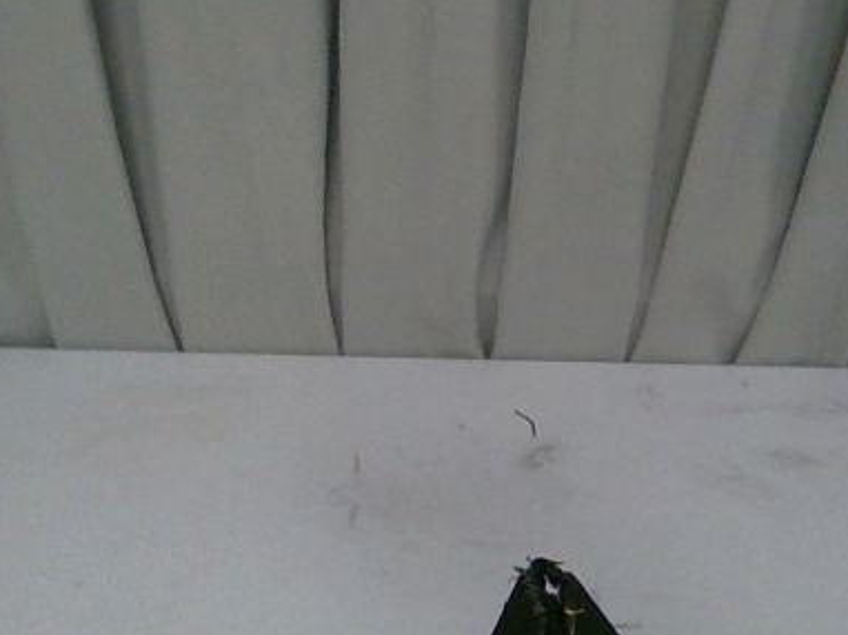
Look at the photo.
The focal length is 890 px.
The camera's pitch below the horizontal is 27 deg.
